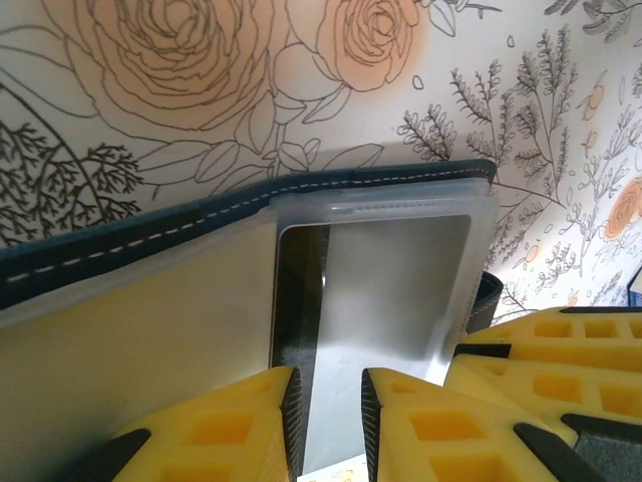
Which one is farther, camera-wise: the spot at pixel (567, 42) or the spot at pixel (374, 110)?
Answer:
spot at pixel (567, 42)
From this vantage point, how far off is the spot at pixel (147, 338) (m)? Leave out the unit.
Answer:
0.080
If you stretched a string from the spot at pixel (563, 342) straight to the spot at pixel (567, 42), how long would it be (m)? Leave out the unit.
Answer:
0.098
How much distance separates the camera from the spot at pixel (425, 437) (m)? Leave out the unit.
Answer:
0.067
distance from the spot at pixel (224, 162) to the spot at pixel (147, 338) (m)? Leave out the unit.
Answer:
0.040
Depth reading at the spot at pixel (224, 162) (m)? Leave out the unit.
Answer:
0.080
what is distance between the spot at pixel (129, 33) and the spot at pixel (425, 437)
Answer in m. Leave out the unit.
Answer:
0.083
Which of these two is further from the camera: the spot at pixel (129, 33), the spot at pixel (563, 342)?
Answer:
spot at pixel (563, 342)
